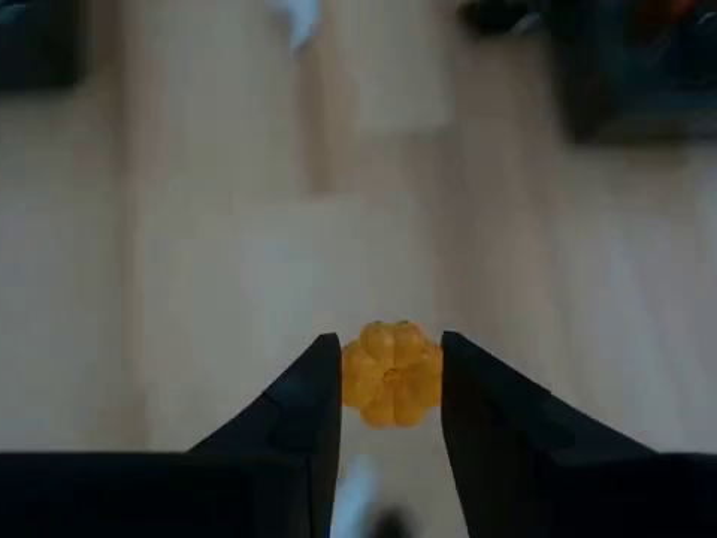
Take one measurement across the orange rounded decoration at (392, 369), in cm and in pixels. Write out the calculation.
Actual size ≈ 2.1 cm
Edge pixels: (392, 325), (392, 425)
Apparent size = 425 − 325 = 100 px
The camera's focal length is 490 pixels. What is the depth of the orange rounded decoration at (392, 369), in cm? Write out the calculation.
Depth = focal length × actual size / apparent size = 490 × 2.1 / 100 = 10.3 cm
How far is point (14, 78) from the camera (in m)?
0.183
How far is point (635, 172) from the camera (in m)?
0.207
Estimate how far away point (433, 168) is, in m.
0.203
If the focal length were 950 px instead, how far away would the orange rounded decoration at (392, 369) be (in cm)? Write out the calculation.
Depth = focal length × actual size / apparent size = 950 × 2.1 / 100 = 19.9 cm
